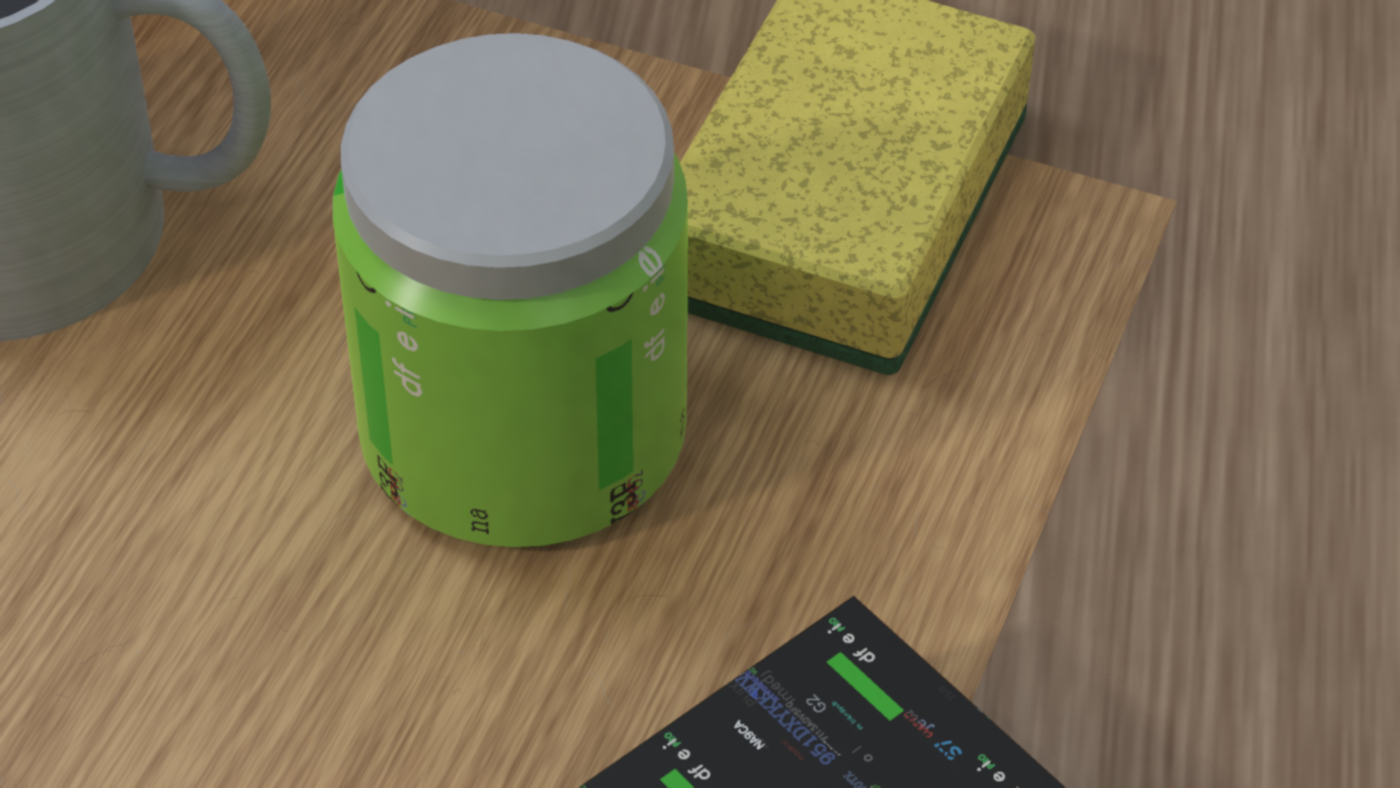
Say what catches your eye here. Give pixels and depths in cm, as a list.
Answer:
- jar (514, 288): 70.8 cm

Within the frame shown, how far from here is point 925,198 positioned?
820 mm

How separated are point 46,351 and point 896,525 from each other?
0.777 feet

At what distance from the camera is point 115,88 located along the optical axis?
0.80 meters

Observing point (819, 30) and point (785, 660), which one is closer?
point (785, 660)

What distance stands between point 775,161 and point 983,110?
6.2 centimetres

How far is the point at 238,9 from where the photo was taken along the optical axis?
91.8cm

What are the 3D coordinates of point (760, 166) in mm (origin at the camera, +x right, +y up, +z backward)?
(17, 62, -827)

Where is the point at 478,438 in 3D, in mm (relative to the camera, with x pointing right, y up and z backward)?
(-54, -11, -744)

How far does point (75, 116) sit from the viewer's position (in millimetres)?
785

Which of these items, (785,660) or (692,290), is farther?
(692,290)

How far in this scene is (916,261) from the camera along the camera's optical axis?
80.5 cm

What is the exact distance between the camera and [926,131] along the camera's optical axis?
83.7 centimetres

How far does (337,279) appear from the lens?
0.84m

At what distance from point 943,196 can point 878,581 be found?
4.42 inches

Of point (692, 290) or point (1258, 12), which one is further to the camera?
point (1258, 12)

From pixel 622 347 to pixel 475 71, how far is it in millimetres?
77

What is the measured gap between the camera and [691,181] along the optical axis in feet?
2.70
